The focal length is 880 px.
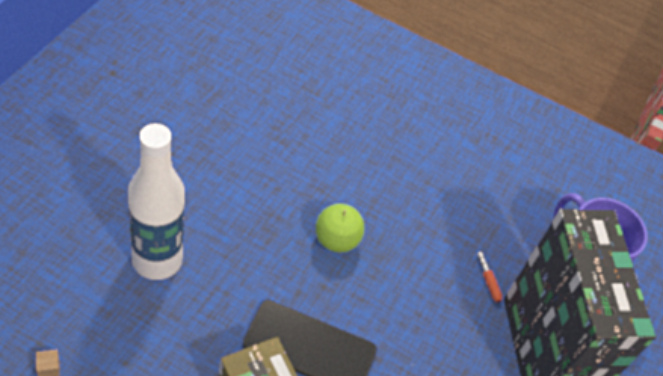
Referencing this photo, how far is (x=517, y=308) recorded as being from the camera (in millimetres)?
1054

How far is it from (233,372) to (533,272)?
1.188 feet

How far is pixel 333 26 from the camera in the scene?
1.349 meters

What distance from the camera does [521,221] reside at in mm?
1179

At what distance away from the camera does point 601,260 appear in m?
0.910

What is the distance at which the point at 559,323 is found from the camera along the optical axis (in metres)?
0.937

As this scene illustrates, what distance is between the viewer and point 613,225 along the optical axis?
0.941m

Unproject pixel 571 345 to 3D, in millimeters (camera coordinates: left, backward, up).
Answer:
(-249, -907, -163)

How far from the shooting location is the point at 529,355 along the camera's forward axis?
1014mm

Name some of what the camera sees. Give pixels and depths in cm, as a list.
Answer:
- bottle [156, 207]: 92.8 cm
- box [576, 313]: 89.9 cm
- phone [314, 346]: 101.1 cm

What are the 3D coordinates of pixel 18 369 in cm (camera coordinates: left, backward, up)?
(34.0, -94.9, -19.8)

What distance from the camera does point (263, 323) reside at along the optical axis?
3.342 ft
